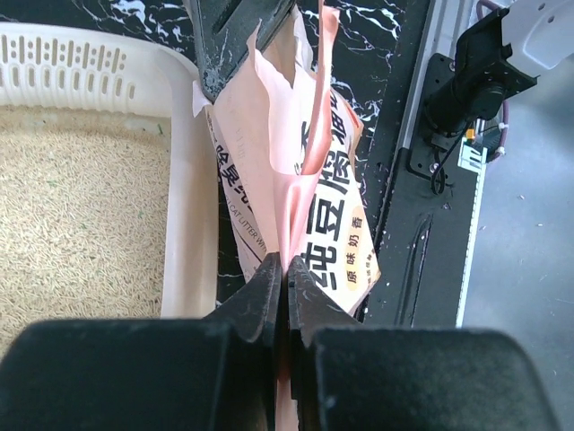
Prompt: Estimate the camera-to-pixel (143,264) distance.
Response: 35.8 centimetres

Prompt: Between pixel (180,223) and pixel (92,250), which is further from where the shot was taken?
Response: Pixel (92,250)

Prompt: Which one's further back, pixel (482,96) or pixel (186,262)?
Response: Pixel (482,96)

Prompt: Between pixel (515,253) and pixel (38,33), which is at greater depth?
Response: Pixel (515,253)

